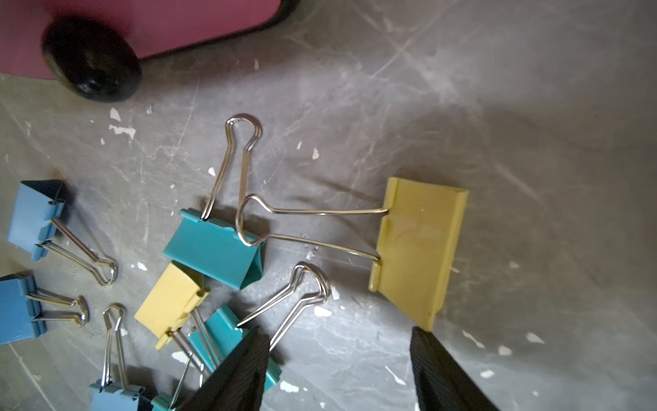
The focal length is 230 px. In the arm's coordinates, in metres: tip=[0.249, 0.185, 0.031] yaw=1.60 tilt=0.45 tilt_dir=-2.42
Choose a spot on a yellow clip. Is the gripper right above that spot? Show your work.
Yellow clip: at (179, 293)
Going straight down, the gripper lands at: (351, 303)
Offset right in the picture: about -0.096 m
Offset up in the picture: about 0.000 m
Picture right, in the arm's axes = (cos(yaw), sin(yaw)) = (cos(1.60), sin(1.60)) = (-0.029, 1.000)
Picture up, in the arm's axes = (-sin(yaw), cos(yaw)) = (-1.000, -0.029)
Move = offset right * picture right + offset up * picture up = -0.096 * (-0.029, 1.000) + 0.000 * (-1.000, -0.029) = (0.003, -0.096) m
New position = tip + move = (0.249, 0.185) + (0.003, -0.096) = (0.252, 0.089) m
Length of the move = sqrt(0.003^2 + (-0.096)^2) = 0.096 m
Lined up (within 0.02 m)? 0.096 >= 0.02, so no
